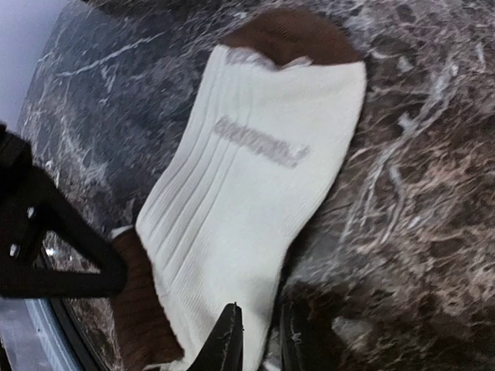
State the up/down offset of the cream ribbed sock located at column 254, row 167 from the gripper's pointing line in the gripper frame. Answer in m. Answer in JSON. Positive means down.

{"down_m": -0.04}

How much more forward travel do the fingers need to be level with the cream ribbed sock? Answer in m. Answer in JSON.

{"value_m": 0.04}

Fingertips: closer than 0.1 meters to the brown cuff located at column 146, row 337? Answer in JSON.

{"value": true}

